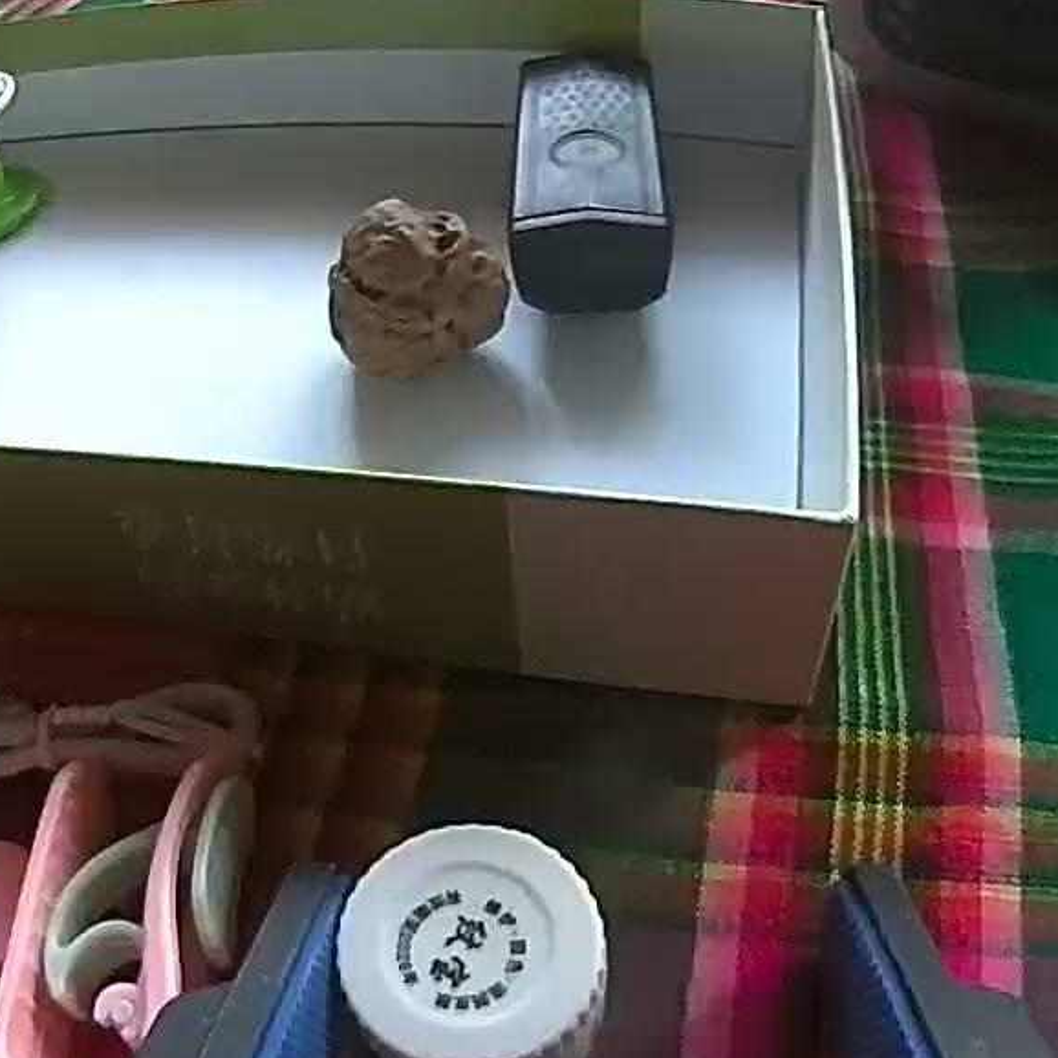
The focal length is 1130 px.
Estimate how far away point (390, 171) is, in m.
0.224
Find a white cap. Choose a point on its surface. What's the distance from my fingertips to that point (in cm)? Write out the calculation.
Where the fingertips would meet: at (590, 919), depth ≈ 12.9 cm
White cap: at (476, 967), depth ≈ 10.6 cm
Forward = object depth - fingertip depth = 10.6 - 12.9 = -2.3 cm
Right of the fingertips ≈ -1.1 cm
Down from the fingertips ≈ -0.2 cm
Straight-line distance = sqrt(forward^2 + right^2 + down^2) = sqrt((-2.3)^2 + (-1.1)^2 + (-0.2)^2) = 2.6 cm
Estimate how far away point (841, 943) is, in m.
0.113
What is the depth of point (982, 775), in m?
0.138
